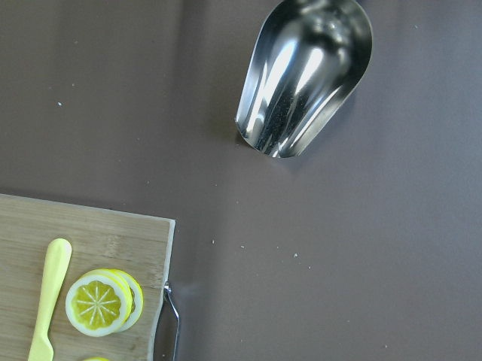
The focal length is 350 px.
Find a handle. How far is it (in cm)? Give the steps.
Pixel: (59, 251)
Edge pixels: (40, 334), (62, 238)
Span in pixels = √((62 − 40)² + (334 − 238)²) = 98 px
Actual span ≈ 9.2 cm
Distance = focal length × actual span / span in pixels = 350 × 9.2 / 98 = 32.9 cm
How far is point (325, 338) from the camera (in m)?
0.332
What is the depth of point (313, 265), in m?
0.333
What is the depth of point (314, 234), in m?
0.333
